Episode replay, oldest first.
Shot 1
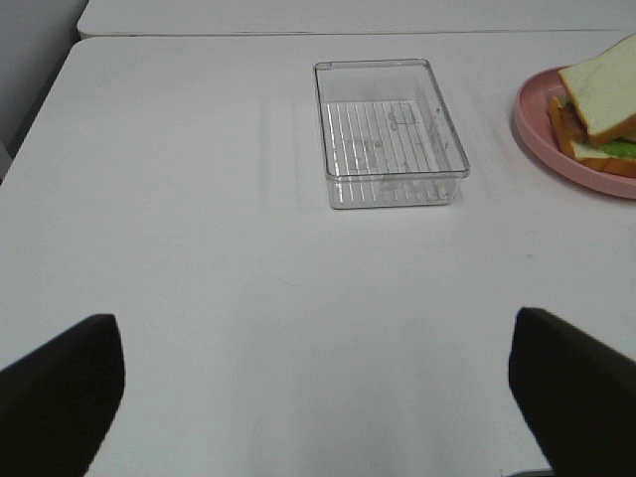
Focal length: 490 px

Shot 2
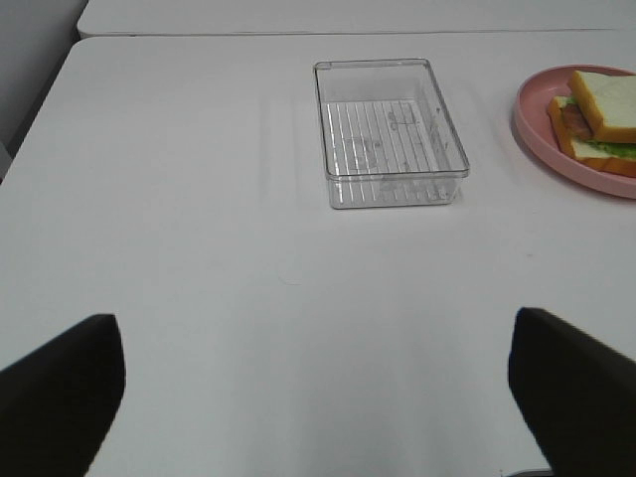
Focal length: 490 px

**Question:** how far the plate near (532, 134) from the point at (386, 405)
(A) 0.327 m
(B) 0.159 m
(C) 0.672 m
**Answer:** A

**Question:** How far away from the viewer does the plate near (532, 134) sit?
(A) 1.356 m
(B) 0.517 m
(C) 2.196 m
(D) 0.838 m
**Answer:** B

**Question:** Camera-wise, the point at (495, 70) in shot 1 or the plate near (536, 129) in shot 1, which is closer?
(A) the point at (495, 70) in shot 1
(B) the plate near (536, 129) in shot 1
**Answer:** B

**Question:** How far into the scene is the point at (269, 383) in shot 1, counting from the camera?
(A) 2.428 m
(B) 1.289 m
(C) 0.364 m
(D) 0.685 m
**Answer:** C

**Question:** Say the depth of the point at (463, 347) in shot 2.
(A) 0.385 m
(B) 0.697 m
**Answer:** A

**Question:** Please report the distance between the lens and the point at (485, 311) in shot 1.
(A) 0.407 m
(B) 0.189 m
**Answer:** A

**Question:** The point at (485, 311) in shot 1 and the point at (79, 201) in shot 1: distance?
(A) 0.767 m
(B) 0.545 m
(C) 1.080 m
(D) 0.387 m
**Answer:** D

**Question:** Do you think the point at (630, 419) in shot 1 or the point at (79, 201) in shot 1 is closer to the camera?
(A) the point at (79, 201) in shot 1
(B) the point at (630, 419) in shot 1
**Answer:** B

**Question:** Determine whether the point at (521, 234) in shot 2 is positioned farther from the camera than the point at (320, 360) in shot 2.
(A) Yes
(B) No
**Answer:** A

